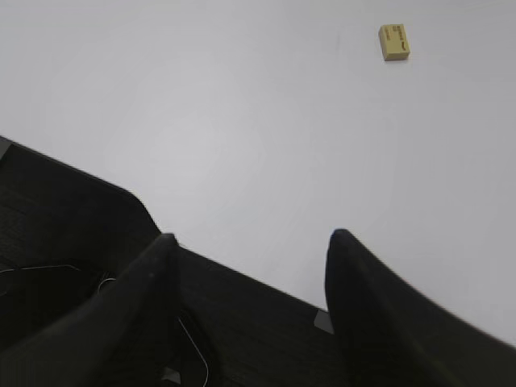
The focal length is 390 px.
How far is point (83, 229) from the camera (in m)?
1.03
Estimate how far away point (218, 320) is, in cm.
98.1
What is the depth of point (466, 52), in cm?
37.3
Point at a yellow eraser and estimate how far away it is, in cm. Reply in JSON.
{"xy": [393, 36], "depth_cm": 36.5}
